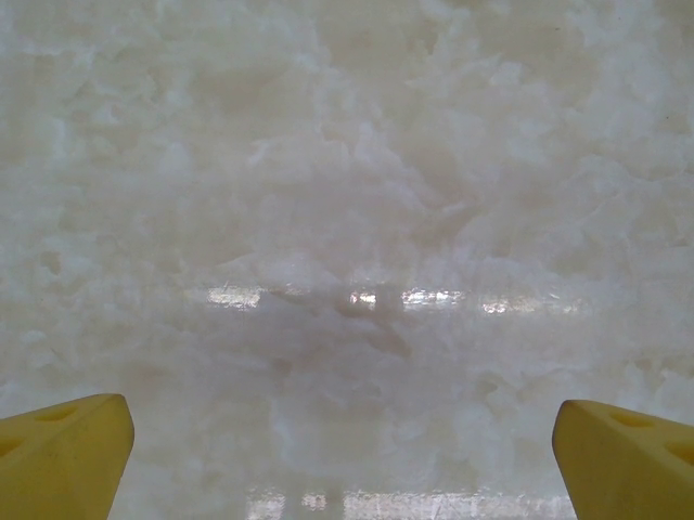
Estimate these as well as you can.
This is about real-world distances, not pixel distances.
<question>how far apart point (518,439) and point (249,202)</question>
<answer>Approx. 21.2cm.</answer>
<question>From the camera's point of view, which is nearer: point (406,468) or point (574,478)?</question>
<answer>Point (574,478).</answer>
<question>What's the distance from my viewpoint to point (249,202)?</question>
<answer>Approx. 24.8cm.</answer>
<question>Could you check if point (671,378) is closer to the camera than 16cm? Return a boolean.</question>
<answer>False</answer>
<question>how far away is point (518,439) from the camera in this shot</question>
<answer>Approx. 25.2cm.</answer>
<question>distance camera point (634,60)</question>
<answer>Approx. 25.2cm.</answer>
<question>Please tell me the depth of point (81,302) as seen from the camera.</question>
<answer>Approx. 24.6cm.</answer>
